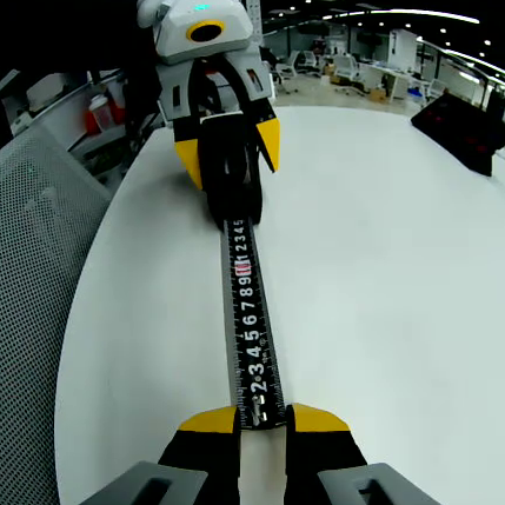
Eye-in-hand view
* **the tape measure z distance from camera:** 4.6 in
* **the tape measure_width:** 1.0 in
